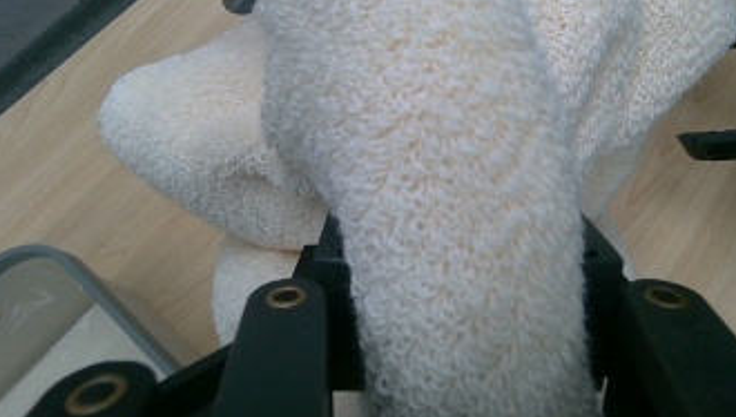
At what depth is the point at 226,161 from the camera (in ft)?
0.33

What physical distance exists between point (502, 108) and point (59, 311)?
36.2 centimetres

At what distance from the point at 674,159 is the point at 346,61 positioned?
36.6 cm

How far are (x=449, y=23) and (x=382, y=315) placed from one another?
0.136 ft

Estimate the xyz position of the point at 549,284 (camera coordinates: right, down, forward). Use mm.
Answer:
(25, 10, 66)

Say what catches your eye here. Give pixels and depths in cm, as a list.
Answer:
- towel [458, 201]: 6.4 cm

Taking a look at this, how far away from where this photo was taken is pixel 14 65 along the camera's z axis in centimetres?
130.1

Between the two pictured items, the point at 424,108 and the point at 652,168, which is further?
the point at 652,168

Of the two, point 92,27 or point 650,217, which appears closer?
point 650,217

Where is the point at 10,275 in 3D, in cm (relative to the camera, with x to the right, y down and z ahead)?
(-20.9, 3.9, 29.5)

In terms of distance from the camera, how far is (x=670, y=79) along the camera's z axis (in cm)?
8.8

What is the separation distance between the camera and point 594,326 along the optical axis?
0.08 meters

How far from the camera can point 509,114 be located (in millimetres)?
64

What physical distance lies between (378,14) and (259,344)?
0.154ft

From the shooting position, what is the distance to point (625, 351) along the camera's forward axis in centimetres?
6.9

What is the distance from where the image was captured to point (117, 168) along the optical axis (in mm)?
403

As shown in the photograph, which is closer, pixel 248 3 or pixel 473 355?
pixel 473 355

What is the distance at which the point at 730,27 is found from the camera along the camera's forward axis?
87 mm
